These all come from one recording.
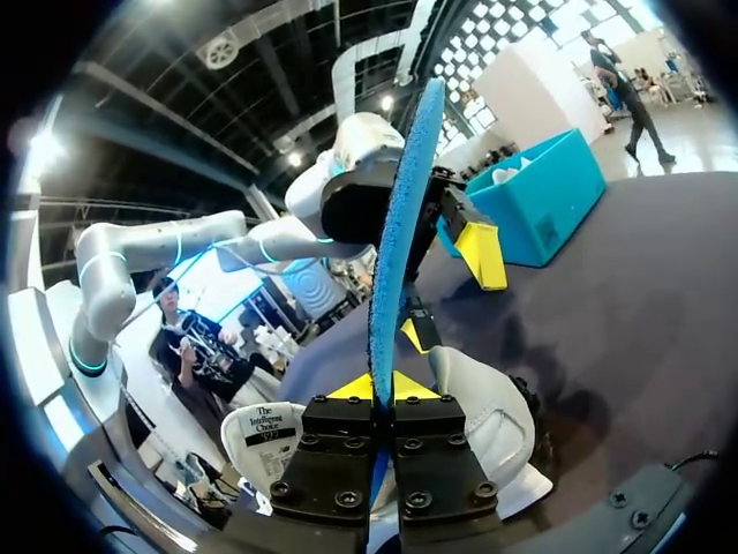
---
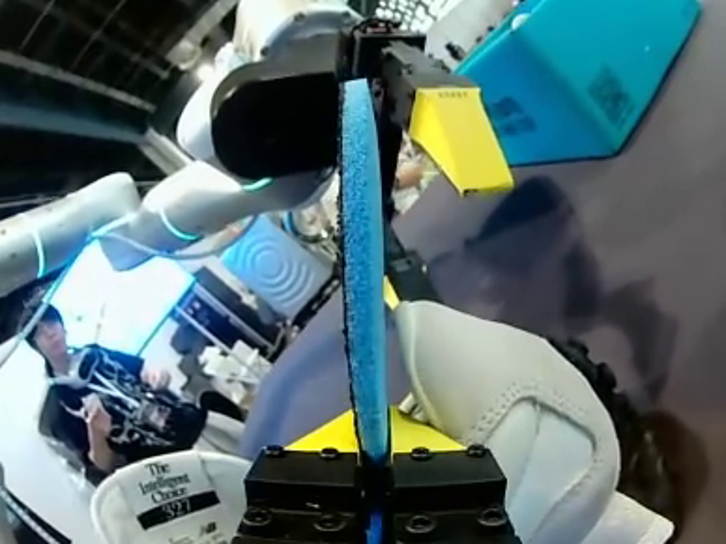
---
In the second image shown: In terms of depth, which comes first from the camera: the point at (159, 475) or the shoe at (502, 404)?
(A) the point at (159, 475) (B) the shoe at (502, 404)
(B)

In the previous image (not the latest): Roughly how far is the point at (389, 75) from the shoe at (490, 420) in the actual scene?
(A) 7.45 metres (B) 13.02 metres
(A)

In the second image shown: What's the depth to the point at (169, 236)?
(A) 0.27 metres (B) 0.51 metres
(B)

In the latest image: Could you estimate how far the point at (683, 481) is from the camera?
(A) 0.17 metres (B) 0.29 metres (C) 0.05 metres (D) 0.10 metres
(D)

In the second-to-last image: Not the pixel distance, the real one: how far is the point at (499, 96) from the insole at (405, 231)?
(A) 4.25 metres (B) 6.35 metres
(B)

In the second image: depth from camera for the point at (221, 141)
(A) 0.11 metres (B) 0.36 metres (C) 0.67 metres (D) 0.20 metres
(D)

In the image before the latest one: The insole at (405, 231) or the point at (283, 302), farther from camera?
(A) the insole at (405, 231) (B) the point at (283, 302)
(B)

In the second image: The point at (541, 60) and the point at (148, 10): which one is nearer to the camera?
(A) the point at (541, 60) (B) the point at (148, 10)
(A)

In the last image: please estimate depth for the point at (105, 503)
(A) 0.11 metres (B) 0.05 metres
(A)

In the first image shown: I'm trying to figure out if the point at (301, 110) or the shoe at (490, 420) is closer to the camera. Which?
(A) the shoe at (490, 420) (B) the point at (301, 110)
(A)

